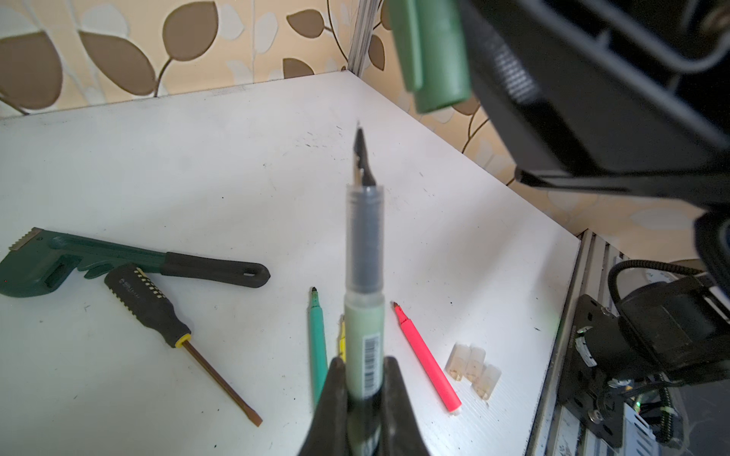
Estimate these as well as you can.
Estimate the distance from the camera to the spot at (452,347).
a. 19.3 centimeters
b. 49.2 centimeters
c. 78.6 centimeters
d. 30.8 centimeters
d
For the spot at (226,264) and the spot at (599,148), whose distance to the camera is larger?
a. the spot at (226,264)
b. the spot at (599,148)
a
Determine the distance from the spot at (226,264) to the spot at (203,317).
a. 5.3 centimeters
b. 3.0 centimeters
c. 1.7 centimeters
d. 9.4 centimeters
a
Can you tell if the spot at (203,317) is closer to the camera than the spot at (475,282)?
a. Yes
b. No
a
